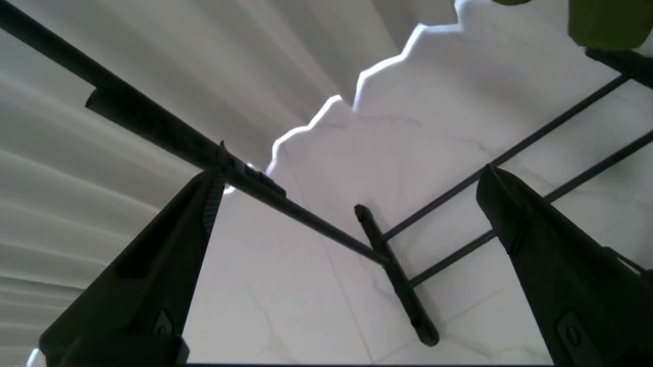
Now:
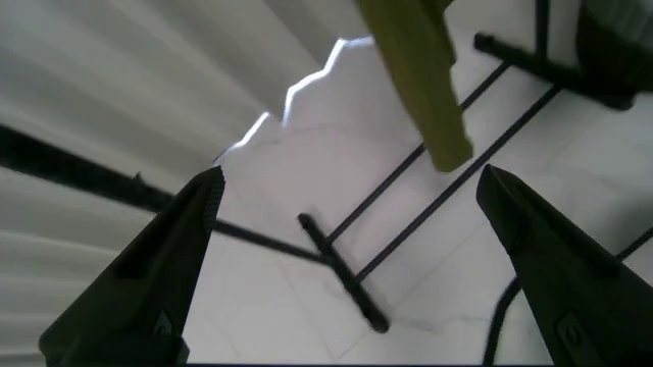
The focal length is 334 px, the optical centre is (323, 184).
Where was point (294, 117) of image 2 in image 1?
[364, 103]
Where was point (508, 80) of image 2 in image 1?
[625, 95]
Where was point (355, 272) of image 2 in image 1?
[409, 277]
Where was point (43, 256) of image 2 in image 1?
[109, 203]
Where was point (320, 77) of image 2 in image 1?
[396, 64]
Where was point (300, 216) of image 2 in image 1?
[357, 207]
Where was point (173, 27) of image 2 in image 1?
out of view
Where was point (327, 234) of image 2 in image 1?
[383, 231]
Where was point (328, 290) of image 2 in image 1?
[375, 288]
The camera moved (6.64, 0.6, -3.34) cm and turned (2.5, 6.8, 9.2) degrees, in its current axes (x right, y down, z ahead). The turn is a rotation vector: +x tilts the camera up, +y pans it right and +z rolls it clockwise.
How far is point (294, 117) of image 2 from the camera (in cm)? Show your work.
In image 1: (364, 103)
Lens distortion: small
With the camera's turn undone = (364, 103) rotated by (-2.5, -6.8, -9.2) degrees = (312, 116)
Parallax in x = 312 − 294 = 18 px
Pixels from centre = 312 − 323 = -11 px
Depth = (focal length × move right − pixels from centre × move ahead) / parallax = (334 × 6.64 − (-11) × (-3.34)) / 18 = (2217.76 − 36.74) / 18 = 2181.02 / 18 = 121.2 cm
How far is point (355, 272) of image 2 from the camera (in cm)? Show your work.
In image 1: (409, 277)
Lens distortion: small
With the camera's turn undone = (409, 277) rotated by (-2.5, -6.8, -9.2) degrees = (383, 279)
Parallax in x = 383 − 355 = 28 px
Pixels from centre = 383 − 323 = 60 px
Depth = (focal length × move right − pixels from centre × move ahead) / parallax = (334 × 6.64 − 60 × (-3.34)) / 28 = (2217.76 − (-200.4)) / 28 = 2418.16 / 28 = 86.4 cm
